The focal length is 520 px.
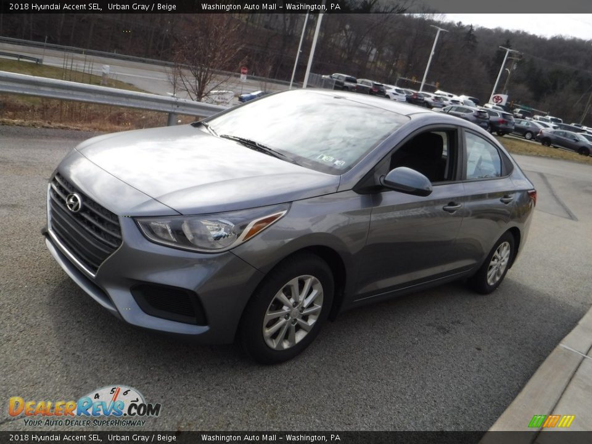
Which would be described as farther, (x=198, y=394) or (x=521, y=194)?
(x=521, y=194)

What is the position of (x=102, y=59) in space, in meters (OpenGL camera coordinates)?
(-15.24, 12.77, -41.22)

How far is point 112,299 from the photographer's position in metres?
2.86

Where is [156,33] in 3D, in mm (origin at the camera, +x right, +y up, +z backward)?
(-15725, 21304, -59312)

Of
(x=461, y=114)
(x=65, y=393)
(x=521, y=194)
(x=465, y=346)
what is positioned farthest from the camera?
(x=461, y=114)

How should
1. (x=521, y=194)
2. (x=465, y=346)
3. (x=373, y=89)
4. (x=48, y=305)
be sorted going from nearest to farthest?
(x=48, y=305)
(x=465, y=346)
(x=521, y=194)
(x=373, y=89)

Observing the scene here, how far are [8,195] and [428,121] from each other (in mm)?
4075

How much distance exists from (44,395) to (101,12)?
60.0 meters

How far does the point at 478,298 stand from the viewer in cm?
542

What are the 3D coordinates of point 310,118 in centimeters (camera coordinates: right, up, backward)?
(12, 85, -427)

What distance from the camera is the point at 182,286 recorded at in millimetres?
2762

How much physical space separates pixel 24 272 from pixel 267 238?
1959 mm

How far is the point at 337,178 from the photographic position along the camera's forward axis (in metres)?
3.43

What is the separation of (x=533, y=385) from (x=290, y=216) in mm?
2239

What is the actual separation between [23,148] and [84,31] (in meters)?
53.7

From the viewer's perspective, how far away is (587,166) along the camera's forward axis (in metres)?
30.1

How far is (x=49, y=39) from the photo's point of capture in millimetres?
50969

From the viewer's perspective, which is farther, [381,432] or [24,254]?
[24,254]

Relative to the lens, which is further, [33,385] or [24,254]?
[24,254]

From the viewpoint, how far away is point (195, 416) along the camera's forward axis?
2727mm

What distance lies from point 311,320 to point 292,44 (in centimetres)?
7861

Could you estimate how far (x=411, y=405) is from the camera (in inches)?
129

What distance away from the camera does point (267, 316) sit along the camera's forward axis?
3098 millimetres
